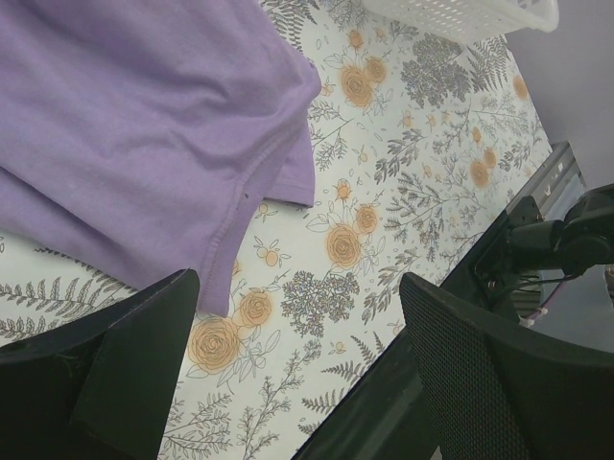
Measured from the camera, the point at <194, 57> is 24.0 centimeters away.
The t-shirt at <126, 126> and the basket at <460, 14> differ in depth, and the closer of them is the t-shirt.
Between the point at <13, 221> and the point at <519, 184>, the object deeper in the scene is the point at <519, 184>.
Checking the point at <483, 127> against the point at <46, 268>, the one with less depth is the point at <46, 268>.
The estimated depth of the point at <318, 361> from the camera is 32.1 centimeters.
